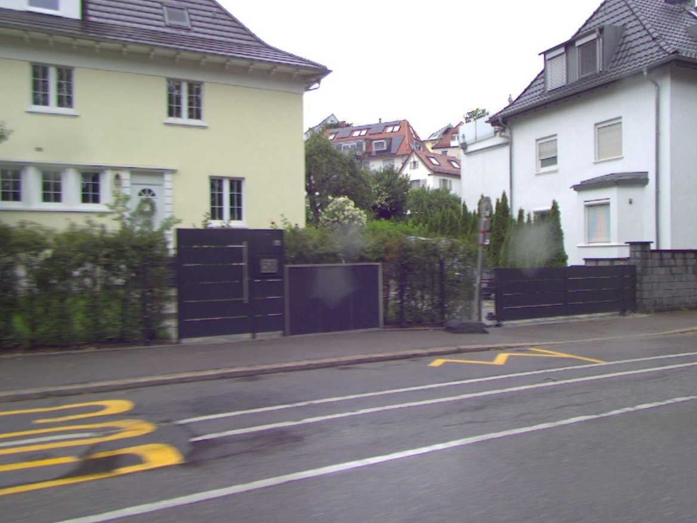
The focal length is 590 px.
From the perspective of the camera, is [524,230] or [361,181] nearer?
[524,230]

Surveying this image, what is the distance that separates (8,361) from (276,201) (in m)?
12.1

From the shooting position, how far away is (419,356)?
360 inches

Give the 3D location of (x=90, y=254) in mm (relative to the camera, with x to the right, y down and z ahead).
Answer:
(-3983, -116, 9095)

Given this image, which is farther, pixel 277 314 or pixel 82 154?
pixel 82 154

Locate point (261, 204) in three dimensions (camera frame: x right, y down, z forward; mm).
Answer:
(-2825, -1772, 19094)

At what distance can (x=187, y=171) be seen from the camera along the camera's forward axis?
18.0 m

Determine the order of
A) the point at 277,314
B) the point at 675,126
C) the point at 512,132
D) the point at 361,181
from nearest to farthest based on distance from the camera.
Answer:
1. the point at 277,314
2. the point at 675,126
3. the point at 512,132
4. the point at 361,181

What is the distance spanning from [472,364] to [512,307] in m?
5.28

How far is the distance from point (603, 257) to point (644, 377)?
9.79 meters

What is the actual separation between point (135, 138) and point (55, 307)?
9753 mm

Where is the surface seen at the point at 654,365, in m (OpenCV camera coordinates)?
(4.27, 1.39, 8.19)

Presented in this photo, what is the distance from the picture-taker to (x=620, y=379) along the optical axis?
7330mm

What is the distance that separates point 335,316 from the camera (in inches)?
432

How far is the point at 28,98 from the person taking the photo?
16.3 metres

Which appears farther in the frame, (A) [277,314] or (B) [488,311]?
(B) [488,311]

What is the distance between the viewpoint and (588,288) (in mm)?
14605

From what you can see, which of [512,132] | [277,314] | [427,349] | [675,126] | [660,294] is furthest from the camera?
[512,132]

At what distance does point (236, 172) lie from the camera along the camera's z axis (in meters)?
18.7

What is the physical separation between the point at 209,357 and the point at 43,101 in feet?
39.4

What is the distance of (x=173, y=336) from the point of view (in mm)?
9591

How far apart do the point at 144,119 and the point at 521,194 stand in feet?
50.6

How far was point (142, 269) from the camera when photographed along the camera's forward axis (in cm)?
940
